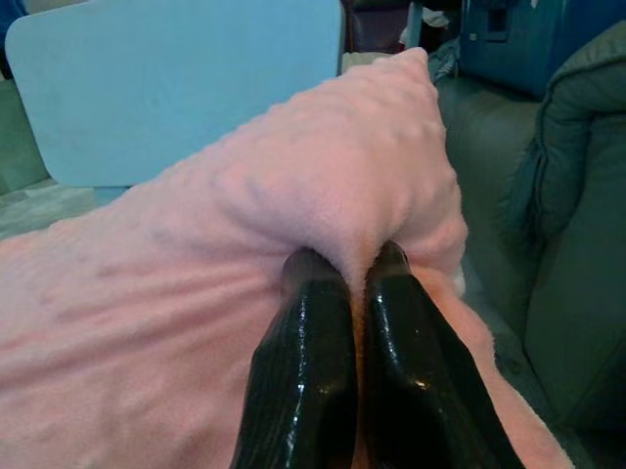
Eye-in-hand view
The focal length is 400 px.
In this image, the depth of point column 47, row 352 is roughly 11.0 centimeters.
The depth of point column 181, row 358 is 10.2 centimeters.
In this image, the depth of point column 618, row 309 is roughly 40.5 centimeters.
